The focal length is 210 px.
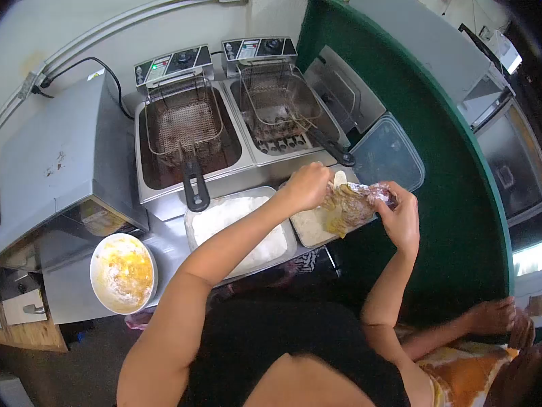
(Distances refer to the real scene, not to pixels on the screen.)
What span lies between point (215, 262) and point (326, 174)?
0.225m

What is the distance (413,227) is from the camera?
0.267 m

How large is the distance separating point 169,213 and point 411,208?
22.11 inches

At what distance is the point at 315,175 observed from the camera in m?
0.327

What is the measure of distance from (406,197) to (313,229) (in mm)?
311

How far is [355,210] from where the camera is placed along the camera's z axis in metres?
0.401

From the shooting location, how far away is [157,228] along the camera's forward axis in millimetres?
507

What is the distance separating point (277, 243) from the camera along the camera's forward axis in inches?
21.48

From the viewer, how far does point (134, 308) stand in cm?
39.0

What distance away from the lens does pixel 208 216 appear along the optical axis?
1.761ft

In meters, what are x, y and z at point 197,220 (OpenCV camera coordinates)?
(-0.196, 0.046, 0.528)

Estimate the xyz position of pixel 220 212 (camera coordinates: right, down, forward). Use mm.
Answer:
(-134, 24, 546)

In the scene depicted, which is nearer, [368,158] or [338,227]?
[338,227]

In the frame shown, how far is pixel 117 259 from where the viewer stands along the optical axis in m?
0.440

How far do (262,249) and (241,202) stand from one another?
0.449 ft

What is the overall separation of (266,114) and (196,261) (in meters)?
0.519

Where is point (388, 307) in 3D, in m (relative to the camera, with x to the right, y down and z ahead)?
(0.221, 0.190, 0.306)

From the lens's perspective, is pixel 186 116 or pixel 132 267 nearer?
pixel 132 267

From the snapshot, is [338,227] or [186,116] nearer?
[338,227]

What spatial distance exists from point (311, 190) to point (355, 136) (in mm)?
375

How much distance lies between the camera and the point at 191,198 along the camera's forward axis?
283mm
